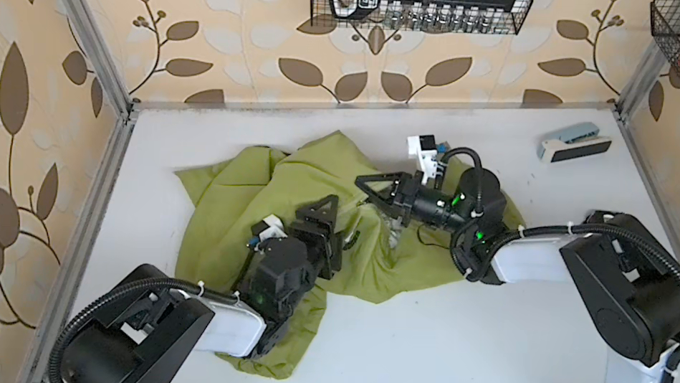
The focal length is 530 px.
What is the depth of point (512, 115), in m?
1.225
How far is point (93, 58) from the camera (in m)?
1.141
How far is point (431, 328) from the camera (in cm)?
90.9
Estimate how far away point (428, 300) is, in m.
0.933
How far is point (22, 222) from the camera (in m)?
0.901
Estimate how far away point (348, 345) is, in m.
0.893
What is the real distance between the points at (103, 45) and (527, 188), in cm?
94.9
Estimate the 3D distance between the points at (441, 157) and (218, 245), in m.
0.408
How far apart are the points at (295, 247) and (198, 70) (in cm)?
62.5
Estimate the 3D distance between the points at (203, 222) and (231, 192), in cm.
7.5
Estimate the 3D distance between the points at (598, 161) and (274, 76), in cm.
73.2
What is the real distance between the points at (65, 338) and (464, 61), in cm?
96.2
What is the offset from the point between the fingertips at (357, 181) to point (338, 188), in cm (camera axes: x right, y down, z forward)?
-3.0, 1.4, 1.6
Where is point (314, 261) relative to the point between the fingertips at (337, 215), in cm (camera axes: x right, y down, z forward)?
-3.4, 5.8, -10.6
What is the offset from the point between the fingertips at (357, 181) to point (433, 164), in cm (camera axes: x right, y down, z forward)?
12.4, -2.7, 0.3
